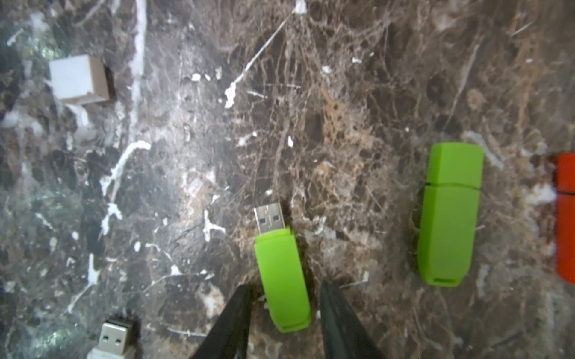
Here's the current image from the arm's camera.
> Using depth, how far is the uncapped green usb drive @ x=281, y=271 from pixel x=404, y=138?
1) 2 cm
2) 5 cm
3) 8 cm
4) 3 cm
3) 8 cm
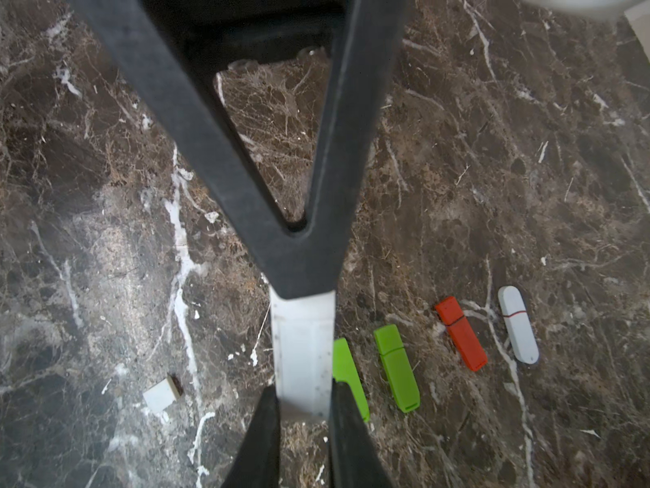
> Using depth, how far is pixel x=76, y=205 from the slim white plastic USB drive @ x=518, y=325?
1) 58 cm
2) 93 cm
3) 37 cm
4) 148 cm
3) 37 cm
